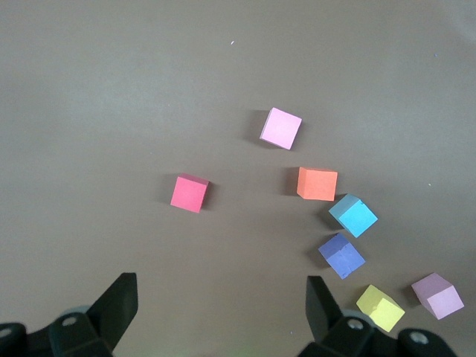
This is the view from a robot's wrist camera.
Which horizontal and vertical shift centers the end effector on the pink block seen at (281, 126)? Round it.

I'd say 9cm to the right and 13cm up.

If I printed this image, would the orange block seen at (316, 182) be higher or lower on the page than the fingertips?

In the image, the orange block seen at (316, 182) appears higher than the fingertips.

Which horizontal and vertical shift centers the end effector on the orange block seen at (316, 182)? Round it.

I'd say 16cm to the right and 2cm up.

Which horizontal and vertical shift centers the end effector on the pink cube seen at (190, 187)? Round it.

I'd say 9cm to the left and 1cm up.

